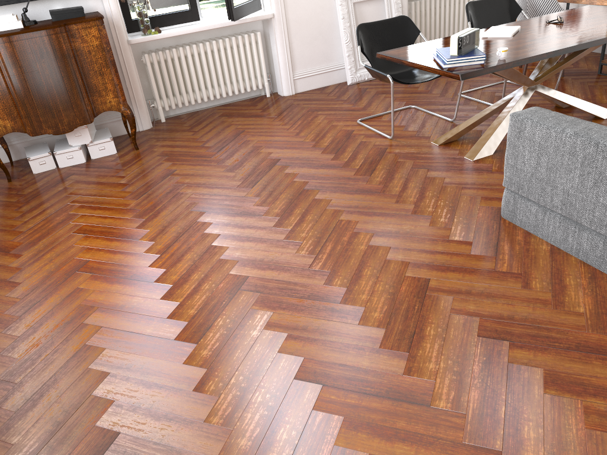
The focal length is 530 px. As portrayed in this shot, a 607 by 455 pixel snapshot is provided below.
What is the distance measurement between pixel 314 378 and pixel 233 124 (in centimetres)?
371

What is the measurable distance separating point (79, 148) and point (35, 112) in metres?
0.49

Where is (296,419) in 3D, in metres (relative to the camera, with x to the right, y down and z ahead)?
(-0.03, 0.71, 2.06)

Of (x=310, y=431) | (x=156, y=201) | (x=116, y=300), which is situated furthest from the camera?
(x=156, y=201)

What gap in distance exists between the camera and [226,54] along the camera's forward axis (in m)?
5.83

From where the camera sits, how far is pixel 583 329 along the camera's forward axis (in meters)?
2.30

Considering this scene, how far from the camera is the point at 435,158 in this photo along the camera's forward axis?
4.07 metres

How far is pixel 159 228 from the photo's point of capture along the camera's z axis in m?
3.60

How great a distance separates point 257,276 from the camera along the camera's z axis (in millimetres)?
2954

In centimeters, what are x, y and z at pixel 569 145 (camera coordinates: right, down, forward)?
(131, -46, 258)

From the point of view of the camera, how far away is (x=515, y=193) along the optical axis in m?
3.04

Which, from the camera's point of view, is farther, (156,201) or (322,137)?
(322,137)

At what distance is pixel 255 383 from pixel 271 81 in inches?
190

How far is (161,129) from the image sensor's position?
5553 mm

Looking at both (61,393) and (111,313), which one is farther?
(111,313)

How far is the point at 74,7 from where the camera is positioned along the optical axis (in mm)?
4640

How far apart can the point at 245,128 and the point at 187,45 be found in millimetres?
1188

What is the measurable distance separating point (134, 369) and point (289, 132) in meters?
3.11

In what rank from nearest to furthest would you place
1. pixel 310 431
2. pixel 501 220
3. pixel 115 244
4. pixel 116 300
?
pixel 310 431 < pixel 116 300 < pixel 501 220 < pixel 115 244

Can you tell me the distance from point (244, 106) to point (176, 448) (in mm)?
4531

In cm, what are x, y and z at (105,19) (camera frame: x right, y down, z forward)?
(-190, -210, 504)

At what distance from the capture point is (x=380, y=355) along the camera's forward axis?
2.31 m

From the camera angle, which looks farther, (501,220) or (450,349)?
(501,220)
